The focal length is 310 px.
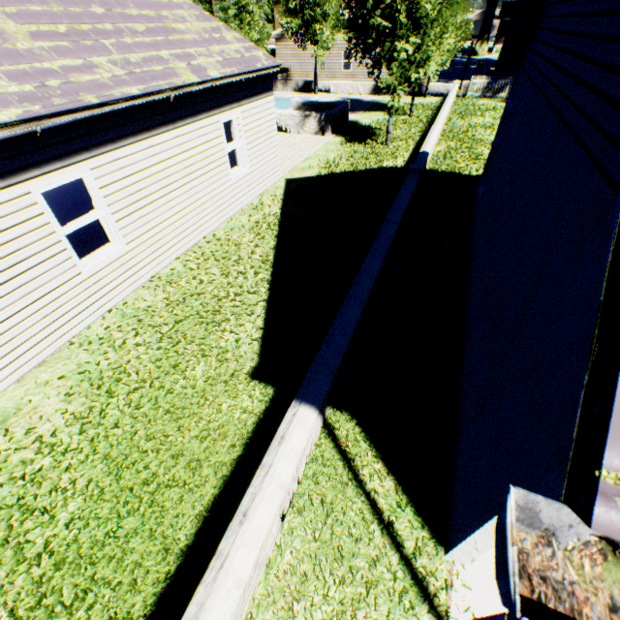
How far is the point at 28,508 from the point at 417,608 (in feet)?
15.0

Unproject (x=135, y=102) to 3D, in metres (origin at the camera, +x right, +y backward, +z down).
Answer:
(-3.24, -5.75, -3.85)

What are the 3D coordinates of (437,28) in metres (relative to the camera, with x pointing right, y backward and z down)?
(4.84, -11.77, -10.69)

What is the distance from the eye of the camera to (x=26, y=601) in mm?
3156

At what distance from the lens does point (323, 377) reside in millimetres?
4145

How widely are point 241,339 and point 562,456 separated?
4902 millimetres

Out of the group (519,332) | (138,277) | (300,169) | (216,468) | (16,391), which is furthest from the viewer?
(300,169)

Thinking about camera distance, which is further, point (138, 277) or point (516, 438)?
point (138, 277)

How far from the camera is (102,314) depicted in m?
6.38

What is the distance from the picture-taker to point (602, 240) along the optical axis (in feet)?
6.19

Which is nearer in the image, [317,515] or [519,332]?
[519,332]

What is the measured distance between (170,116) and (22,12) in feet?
8.04

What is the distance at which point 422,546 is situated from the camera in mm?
3443

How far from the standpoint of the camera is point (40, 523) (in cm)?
367

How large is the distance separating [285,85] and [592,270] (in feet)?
108

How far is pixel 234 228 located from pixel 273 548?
7795mm

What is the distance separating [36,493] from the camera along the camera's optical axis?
12.9 ft

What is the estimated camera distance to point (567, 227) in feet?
7.96

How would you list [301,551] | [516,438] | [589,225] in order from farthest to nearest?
[301,551]
[516,438]
[589,225]

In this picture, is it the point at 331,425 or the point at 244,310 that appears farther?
the point at 244,310

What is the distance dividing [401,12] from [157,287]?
1253 cm

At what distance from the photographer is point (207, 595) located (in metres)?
2.57

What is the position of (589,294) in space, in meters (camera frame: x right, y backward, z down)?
(1.69, -1.87, -0.09)
